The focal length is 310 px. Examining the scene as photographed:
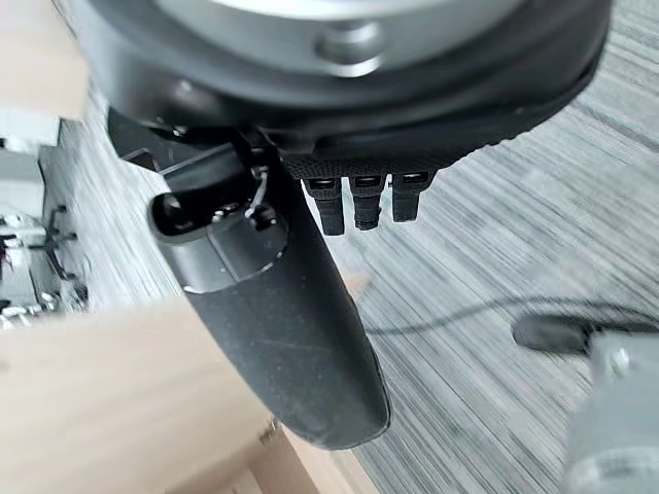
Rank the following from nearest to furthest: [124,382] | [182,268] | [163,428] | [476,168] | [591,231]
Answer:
[182,268]
[124,382]
[163,428]
[591,231]
[476,168]

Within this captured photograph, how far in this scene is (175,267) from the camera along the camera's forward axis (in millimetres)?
62

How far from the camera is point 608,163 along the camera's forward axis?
0.463 meters

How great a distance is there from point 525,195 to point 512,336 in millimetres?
241

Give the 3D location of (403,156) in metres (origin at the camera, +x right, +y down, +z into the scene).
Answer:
(0.016, -0.022, 0.070)

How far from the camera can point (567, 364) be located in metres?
0.499

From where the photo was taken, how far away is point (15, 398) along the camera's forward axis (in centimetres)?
24.5

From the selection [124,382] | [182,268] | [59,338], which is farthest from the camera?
[124,382]

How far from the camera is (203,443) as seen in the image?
49.9 cm

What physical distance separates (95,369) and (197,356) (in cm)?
10.7

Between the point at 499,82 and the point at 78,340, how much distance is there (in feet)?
1.088

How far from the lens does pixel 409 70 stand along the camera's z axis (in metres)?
0.046

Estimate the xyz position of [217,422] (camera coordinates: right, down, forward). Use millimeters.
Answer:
(-179, 264, 495)

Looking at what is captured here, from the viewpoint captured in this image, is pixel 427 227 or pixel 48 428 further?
pixel 427 227

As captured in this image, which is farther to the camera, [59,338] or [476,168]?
[476,168]

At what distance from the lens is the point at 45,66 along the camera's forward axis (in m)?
1.591

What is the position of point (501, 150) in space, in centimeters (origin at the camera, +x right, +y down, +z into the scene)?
(29.6, -18.3, 53.8)

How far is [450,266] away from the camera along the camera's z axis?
59.4 cm

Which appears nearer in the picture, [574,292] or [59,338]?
[59,338]

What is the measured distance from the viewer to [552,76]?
0.050 metres

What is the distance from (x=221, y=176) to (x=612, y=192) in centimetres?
59.8

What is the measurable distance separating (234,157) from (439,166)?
0.164ft

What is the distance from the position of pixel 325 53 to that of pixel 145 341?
341mm
